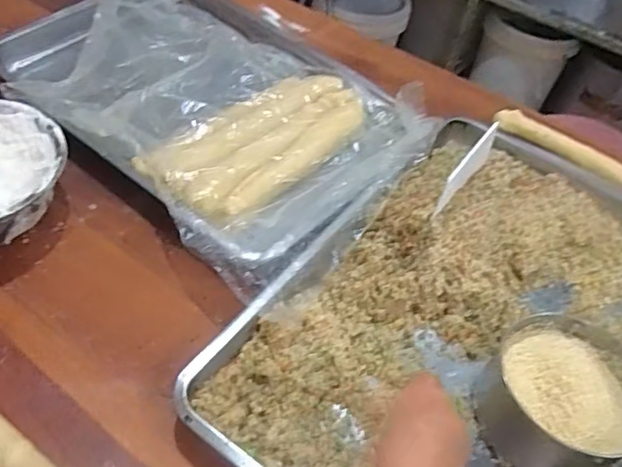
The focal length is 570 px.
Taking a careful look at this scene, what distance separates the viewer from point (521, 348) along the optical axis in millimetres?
564

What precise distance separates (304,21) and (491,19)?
0.95 m

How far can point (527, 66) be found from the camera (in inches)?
74.30

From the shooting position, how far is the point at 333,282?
64.1cm

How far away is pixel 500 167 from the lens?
2.495 ft

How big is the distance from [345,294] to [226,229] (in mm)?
156

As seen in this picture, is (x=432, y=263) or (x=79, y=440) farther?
(x=432, y=263)

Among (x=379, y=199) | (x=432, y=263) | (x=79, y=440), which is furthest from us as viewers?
(x=379, y=199)

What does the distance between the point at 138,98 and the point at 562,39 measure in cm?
144.6

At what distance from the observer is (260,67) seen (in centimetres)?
89.5

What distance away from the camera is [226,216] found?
66.7 centimetres

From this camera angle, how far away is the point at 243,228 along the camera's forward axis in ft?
2.17

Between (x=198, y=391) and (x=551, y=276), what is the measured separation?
44.7cm

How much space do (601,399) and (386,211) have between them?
30.2 centimetres

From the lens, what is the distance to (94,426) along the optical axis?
0.54 meters

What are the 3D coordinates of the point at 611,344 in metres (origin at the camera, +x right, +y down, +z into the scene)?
(0.290, 0.109, 0.567)

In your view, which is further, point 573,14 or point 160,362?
point 573,14

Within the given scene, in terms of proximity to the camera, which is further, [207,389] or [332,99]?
[332,99]

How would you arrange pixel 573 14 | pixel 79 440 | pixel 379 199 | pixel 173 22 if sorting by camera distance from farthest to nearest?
pixel 573 14 → pixel 173 22 → pixel 379 199 → pixel 79 440

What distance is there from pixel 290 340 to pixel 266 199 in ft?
0.65

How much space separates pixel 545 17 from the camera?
5.534ft

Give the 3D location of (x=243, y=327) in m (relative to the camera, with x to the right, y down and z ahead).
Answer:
(-0.071, 0.099, 0.579)

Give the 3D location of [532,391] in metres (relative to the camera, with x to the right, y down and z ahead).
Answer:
(0.208, 0.151, 0.548)
